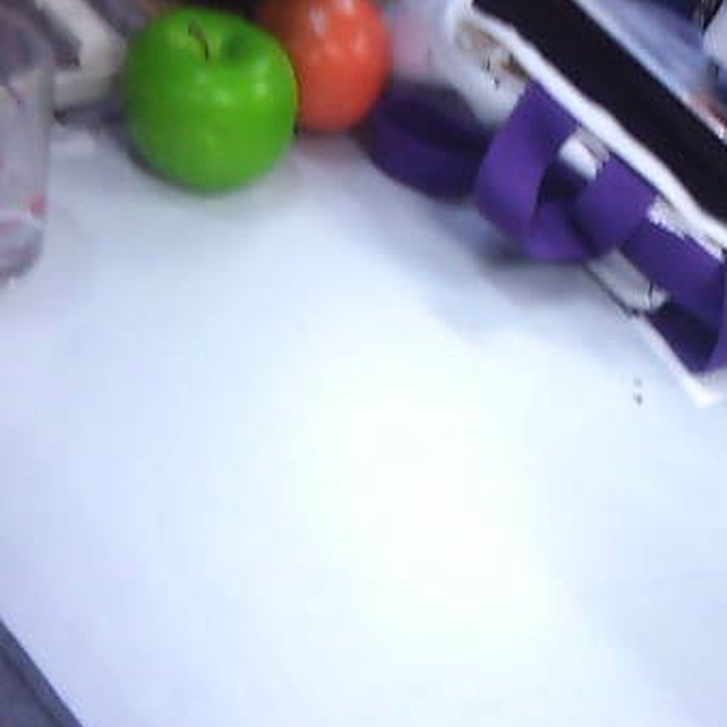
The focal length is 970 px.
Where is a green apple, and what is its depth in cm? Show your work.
Position in the image: (210, 93)
Opposite edges: (209, 11), (209, 189)
Span in the image = 189 - 11 = 178 px
Actual span ≈ 8.1 cm
Distance = focal length · actual span / span in the image = 970 · 8.1 / 178 = 44.1 cm
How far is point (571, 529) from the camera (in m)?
0.424
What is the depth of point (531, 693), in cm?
36.4
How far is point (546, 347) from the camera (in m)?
0.495
